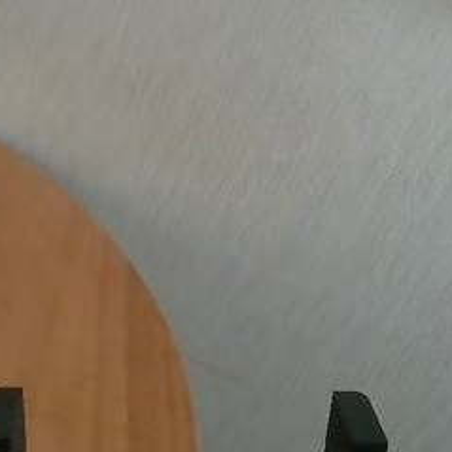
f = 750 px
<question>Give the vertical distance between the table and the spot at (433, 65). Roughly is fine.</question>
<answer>7 inches</answer>
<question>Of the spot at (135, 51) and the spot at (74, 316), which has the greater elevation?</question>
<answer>the spot at (135, 51)</answer>
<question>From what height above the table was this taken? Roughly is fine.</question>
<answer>10 inches</answer>
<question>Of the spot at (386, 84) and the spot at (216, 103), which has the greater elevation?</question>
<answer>the spot at (386, 84)</answer>
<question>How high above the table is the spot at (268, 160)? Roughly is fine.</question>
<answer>3 inches</answer>
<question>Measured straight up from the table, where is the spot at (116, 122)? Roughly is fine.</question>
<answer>2 inches</answer>
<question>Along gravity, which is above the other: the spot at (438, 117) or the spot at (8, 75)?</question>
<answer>the spot at (438, 117)</answer>
